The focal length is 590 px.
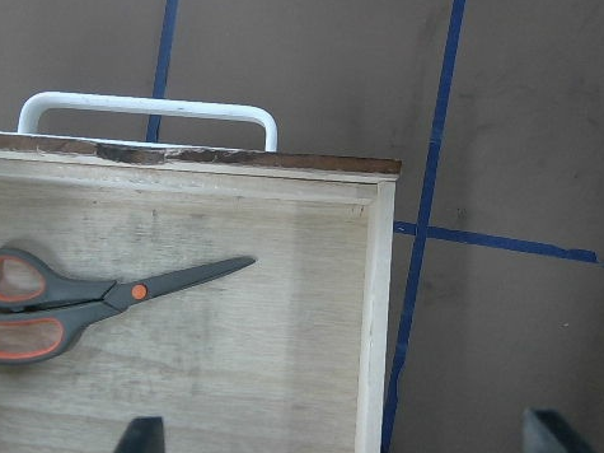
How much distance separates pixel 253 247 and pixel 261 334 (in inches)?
2.35

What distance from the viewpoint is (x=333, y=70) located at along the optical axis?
50.6 centimetres

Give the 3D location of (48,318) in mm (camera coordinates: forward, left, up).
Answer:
(396, 170, -62)

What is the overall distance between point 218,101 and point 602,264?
365 mm

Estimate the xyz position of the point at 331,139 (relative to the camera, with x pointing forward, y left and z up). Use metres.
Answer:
(0.511, -0.026, 0.076)

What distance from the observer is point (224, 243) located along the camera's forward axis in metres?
0.41

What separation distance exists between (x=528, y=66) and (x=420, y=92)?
9.6cm

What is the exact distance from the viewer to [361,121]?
1.671 ft

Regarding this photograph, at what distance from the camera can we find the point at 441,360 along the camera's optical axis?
526 millimetres

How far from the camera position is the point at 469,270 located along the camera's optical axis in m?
0.52

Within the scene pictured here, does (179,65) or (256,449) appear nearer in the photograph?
(256,449)

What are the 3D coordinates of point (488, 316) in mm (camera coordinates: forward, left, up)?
(522, -165, -79)

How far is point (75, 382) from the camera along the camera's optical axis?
407 millimetres

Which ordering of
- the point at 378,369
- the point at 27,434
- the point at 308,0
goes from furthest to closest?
the point at 308,0 → the point at 27,434 → the point at 378,369

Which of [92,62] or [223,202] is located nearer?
[223,202]

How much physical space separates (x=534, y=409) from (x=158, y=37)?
1.528 ft

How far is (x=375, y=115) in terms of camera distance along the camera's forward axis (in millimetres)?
509

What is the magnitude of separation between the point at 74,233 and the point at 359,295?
0.668 ft

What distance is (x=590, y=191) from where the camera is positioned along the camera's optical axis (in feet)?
1.68

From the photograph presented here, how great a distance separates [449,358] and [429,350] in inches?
0.76

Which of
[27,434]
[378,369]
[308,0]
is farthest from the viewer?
[308,0]

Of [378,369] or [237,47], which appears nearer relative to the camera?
[378,369]

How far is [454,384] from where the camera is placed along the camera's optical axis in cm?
52.7
